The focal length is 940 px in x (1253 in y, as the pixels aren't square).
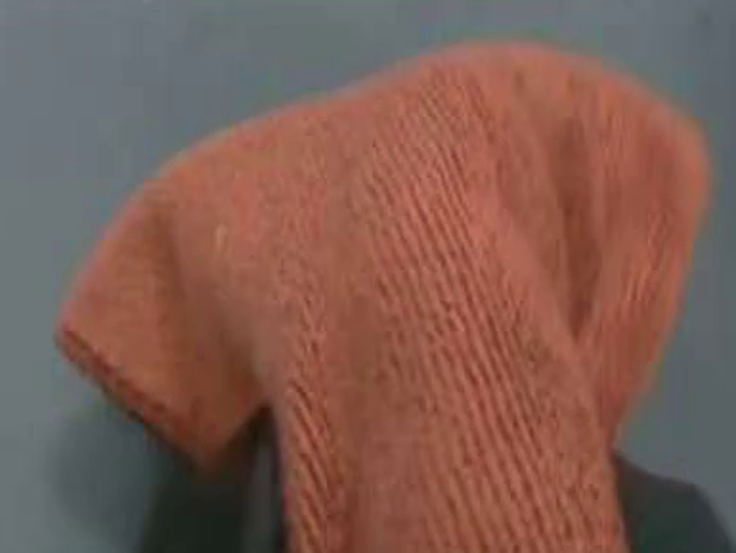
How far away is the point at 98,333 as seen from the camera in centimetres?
17.6

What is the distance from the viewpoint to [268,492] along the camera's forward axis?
0.111 m

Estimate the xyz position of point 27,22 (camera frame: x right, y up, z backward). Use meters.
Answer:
(-0.137, 0.075, -0.382)

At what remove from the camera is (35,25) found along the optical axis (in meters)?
0.379

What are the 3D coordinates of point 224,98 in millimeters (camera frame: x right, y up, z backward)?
(-50, 45, -331)

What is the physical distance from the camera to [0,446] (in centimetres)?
22.1

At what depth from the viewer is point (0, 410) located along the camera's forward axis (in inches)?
9.05

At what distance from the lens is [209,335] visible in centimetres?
15.8

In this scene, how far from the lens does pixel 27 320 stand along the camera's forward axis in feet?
0.831

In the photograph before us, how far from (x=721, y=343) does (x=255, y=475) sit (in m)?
0.159

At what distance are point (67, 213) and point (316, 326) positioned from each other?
19.0 centimetres

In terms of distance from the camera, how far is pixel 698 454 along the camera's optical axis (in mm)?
211

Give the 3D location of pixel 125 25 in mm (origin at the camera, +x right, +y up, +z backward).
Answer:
(-96, 72, -375)

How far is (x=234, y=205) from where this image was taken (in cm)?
15.2
